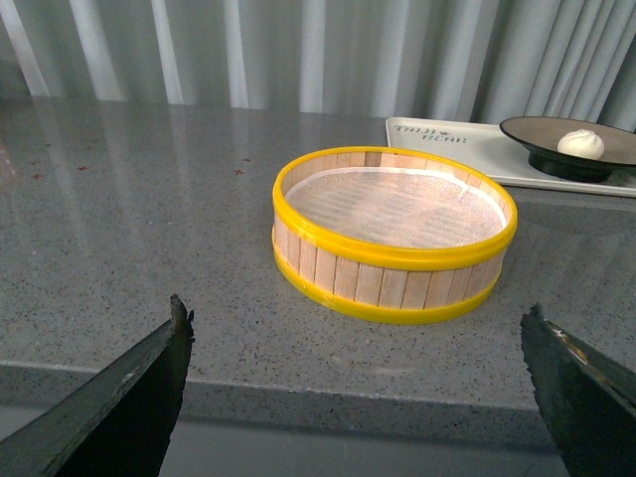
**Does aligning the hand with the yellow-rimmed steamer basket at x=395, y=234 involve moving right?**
yes

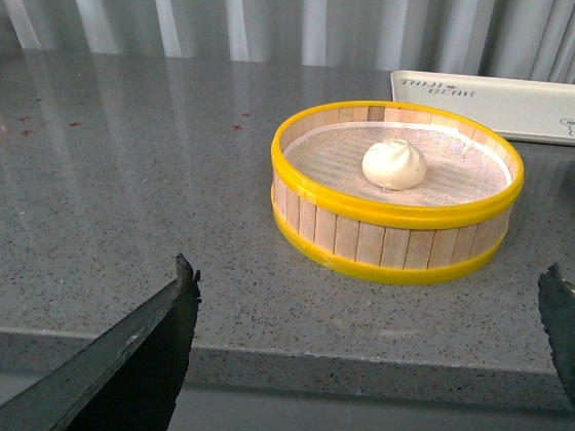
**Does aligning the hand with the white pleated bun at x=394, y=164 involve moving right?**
yes

